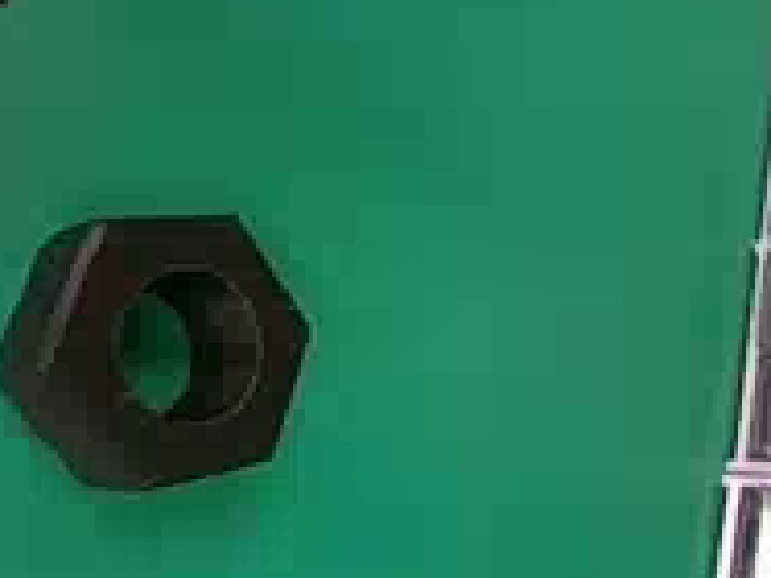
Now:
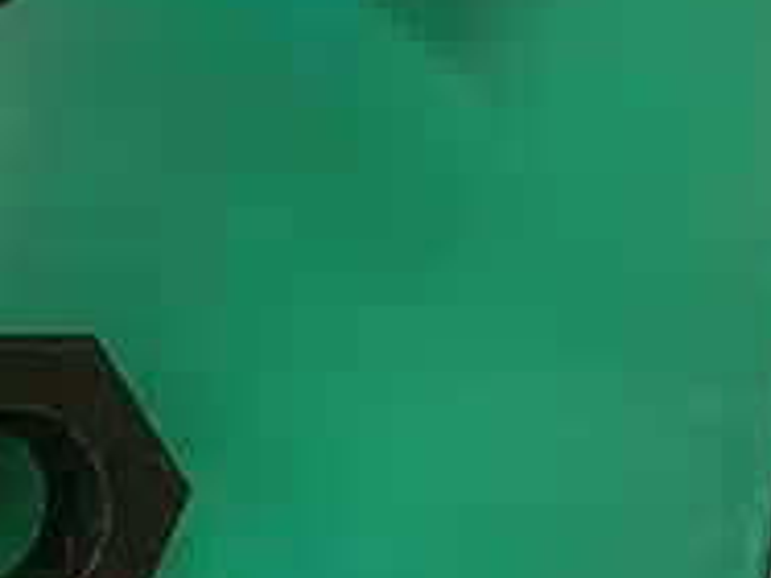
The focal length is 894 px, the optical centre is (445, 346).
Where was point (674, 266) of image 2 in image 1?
[648, 141]
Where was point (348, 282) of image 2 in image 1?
[391, 168]
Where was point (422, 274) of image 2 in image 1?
[447, 158]
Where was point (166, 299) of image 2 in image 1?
[259, 188]
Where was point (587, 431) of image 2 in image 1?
[586, 284]
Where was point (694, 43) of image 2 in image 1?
out of view
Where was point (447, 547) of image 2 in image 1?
[484, 380]
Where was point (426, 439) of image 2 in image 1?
[461, 294]
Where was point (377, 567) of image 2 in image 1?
[433, 398]
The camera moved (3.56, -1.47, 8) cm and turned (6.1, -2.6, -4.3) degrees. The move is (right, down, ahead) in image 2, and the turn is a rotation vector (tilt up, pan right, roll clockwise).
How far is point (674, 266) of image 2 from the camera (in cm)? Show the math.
In image 1: (648, 141)
Lens distortion: small
With the camera's turn undone = (648, 141) rotated by (-6.1, 2.6, 4.3) degrees = (698, 254)
Parallax in x = 698 - 674 = 24 px
Pixels from centre = 698 - 445 = 253 px
Depth = (focal length * move right - pixels from centre * move ahead) / parallax = (894 * 3.56 - 253 * 8) / 24 = (3182.64 - 2024) / 24 = 1158.64 / 24 = 48.3 cm
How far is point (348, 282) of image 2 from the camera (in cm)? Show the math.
In image 1: (391, 168)
Lens distortion: small
With the camera's turn undone = (391, 168) rotated by (-6.1, 2.6, 4.3) degrees = (442, 263)
Parallax in x = 442 - 348 = 94 px
Pixels from centre = 442 - 445 = -3 px
Depth = (focal length * move right - pixels from centre * move ahead) / parallax = (894 * 3.56 - (-3) * 8) / 94 = (3182.64 - (-24)) / 94 = 3206.64 / 94 = 34.1 cm
